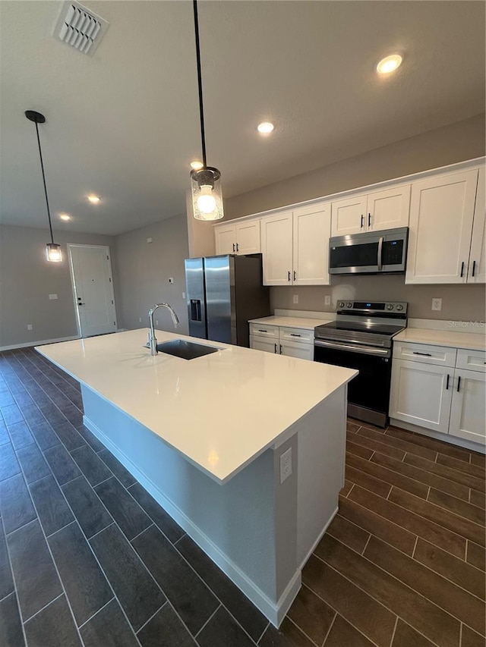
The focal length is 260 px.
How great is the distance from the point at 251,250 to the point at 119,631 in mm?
3381

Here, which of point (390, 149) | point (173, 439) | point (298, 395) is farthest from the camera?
point (390, 149)

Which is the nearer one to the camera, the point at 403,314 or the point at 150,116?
the point at 150,116

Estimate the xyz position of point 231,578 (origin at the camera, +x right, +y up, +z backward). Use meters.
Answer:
(-0.06, -1.22, -1.23)

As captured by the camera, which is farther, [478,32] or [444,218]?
[444,218]

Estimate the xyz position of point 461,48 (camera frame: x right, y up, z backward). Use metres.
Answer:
(1.31, 1.65, -1.54)

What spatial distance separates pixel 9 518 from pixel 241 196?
4175 mm

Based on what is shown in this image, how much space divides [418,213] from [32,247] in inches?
280

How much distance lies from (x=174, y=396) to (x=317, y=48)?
2.14 m

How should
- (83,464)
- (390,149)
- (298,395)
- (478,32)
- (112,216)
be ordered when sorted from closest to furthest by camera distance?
(298,395) < (478,32) < (83,464) < (390,149) < (112,216)

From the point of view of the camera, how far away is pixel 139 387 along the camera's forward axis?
1.34 metres

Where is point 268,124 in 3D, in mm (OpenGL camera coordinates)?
(219, 1720, -2217)

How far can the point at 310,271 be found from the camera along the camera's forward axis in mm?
3047

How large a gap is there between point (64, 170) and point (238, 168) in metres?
2.04

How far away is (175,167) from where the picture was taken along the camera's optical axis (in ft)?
9.80

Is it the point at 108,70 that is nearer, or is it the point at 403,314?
the point at 108,70

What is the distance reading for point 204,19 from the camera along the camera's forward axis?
52.4 inches

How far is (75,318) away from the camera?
21.2ft

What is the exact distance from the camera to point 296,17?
134 centimetres

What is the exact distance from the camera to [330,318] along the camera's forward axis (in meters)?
3.21

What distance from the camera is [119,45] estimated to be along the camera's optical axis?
1.46 metres

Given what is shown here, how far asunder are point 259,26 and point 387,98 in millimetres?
1146

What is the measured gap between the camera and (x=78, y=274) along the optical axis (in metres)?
6.42
